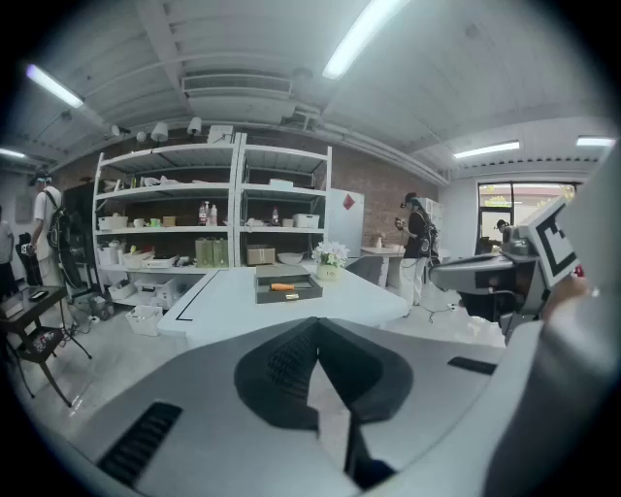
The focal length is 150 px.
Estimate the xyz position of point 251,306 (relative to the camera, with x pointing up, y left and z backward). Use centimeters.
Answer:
(-18.8, 19.6, -43.6)

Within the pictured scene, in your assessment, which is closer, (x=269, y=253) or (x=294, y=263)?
(x=269, y=253)

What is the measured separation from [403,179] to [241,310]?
3.729m

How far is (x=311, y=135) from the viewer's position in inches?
77.48

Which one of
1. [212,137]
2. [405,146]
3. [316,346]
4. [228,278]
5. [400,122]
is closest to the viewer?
[316,346]

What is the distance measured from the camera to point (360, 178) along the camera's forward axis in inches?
95.78

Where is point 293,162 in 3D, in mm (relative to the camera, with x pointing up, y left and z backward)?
(1086, 242, -1691)

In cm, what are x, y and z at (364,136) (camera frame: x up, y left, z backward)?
(175.0, -80.7, -189.2)

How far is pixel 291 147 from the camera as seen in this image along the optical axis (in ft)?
6.497

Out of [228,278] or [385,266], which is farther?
[385,266]

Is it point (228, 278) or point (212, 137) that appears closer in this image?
point (228, 278)

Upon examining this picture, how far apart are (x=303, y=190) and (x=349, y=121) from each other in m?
1.739

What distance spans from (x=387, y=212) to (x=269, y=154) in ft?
7.891

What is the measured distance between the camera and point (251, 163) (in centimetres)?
168.0

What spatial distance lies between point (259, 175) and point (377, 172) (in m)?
2.187

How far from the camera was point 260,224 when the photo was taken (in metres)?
1.467

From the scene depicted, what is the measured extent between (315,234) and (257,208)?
0.890m

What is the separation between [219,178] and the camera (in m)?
1.690

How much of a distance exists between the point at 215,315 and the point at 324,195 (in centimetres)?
148.5

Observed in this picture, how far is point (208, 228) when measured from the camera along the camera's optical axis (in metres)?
1.231

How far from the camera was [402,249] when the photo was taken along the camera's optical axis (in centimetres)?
250.4

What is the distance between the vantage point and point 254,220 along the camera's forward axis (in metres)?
1.495

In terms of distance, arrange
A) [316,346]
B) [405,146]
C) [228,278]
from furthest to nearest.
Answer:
[405,146] → [228,278] → [316,346]
